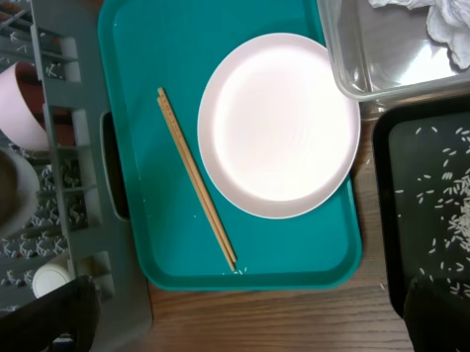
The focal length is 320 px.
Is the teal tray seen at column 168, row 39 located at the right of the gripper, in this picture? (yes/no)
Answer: no
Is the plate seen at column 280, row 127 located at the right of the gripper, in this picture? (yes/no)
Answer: yes
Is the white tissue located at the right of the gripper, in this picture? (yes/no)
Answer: yes
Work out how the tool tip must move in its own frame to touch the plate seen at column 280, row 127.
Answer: right: 30 mm, down: 24 mm, forward: 267 mm
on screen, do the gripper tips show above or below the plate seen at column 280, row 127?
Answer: below
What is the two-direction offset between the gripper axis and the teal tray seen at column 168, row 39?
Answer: left: 108 mm, up: 62 mm
